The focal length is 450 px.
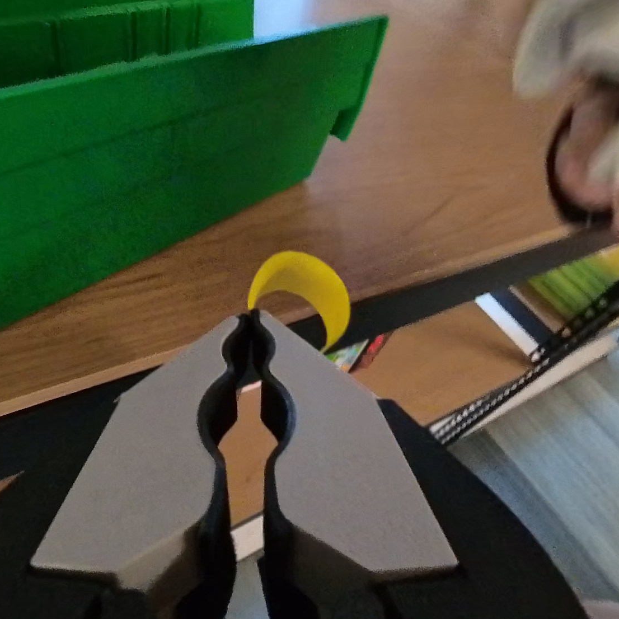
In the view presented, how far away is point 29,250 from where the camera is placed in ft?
0.546

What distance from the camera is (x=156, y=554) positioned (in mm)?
61

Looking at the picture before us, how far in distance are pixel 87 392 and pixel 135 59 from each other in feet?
0.629

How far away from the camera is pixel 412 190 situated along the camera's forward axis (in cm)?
36.5

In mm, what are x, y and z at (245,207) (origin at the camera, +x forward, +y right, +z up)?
(285, -41, 61)

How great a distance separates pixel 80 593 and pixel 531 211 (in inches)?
16.21

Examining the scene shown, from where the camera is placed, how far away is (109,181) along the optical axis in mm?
178

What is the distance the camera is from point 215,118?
20.6 cm

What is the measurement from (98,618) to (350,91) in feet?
0.968

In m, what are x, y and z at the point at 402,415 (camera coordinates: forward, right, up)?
(0.093, 0.018, -0.022)

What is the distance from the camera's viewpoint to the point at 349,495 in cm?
7.4

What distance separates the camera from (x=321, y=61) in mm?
242

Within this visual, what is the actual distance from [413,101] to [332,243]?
0.818 feet

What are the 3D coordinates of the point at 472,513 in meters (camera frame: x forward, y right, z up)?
(0.072, 0.026, -0.033)

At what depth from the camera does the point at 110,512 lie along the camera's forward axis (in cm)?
6.6

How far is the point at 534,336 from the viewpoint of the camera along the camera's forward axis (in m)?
1.217
